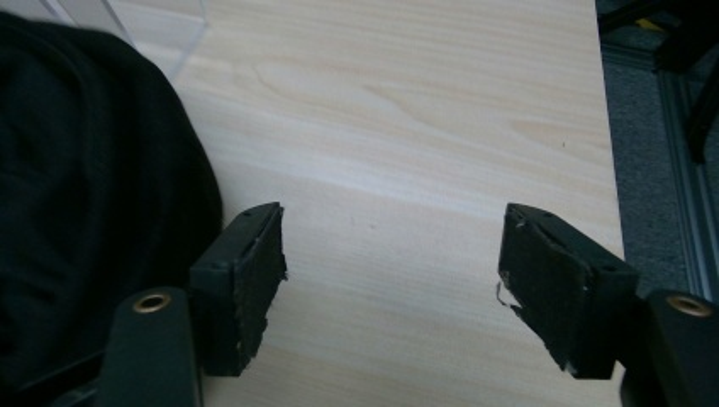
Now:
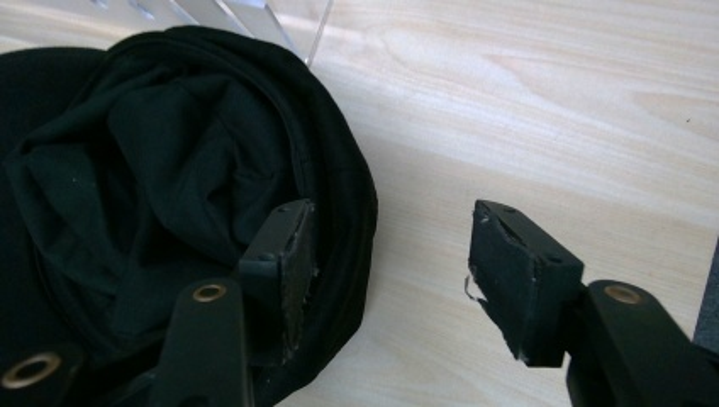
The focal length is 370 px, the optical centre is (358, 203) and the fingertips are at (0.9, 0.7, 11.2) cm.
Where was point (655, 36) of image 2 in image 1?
[517, 77]
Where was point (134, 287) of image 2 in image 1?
out of view
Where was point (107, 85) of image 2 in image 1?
out of view
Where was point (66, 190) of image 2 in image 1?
out of view
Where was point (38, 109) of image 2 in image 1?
out of view
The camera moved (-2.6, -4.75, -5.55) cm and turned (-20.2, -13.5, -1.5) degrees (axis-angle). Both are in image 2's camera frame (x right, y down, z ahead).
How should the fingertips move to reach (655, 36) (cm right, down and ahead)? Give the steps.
Same point in image 1: (517, 77)
Lens distortion: small
Corrected for the turn = (517, 77) rotated by (20.2, 13.5, 1.5) degrees = (700, -131)
Disparity in y = -131 - 36 = -167 px
Pixels from centre = -131 - 203 = -334 px
Depth = (focal length * move down - pixels from centre * move ahead) / disparity = (370 * (-4.75) - (-334) * (-5.55)) / (-167) = (-1757.5 - 1853.7) / (-167) = -3611.2 / (-167) = 21.6 cm
Right of the camera: about 17.5 cm
Down from the camera: about -9.8 cm
Offset = (right, down, depth) - fingertips = (17.5, -9.8, 21.6) - (0.9, 0.7, 11.2) = (16.6, -10.5, 10.4) cm
Between the fingers? no
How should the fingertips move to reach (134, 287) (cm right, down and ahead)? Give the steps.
Same point in image 1: out of view, so can't triangulate
Depth: about 18.2 cm
Right of the camera = (x - centre x) * depth / focal length = (134 - 358) * 18.2 / 370 = -11.0 cm
Down from the camera = (y - centre y) * depth / focal length = (287 - 203) * 18.2 / 370 = 4.1 cm
Offset = (right, down, depth) - fingertips = (-11.0, 4.1, 18.2) - (0.9, 0.7, 11.2) = (-11.9, 3.4, 7.0) cm
Between the fingers? no
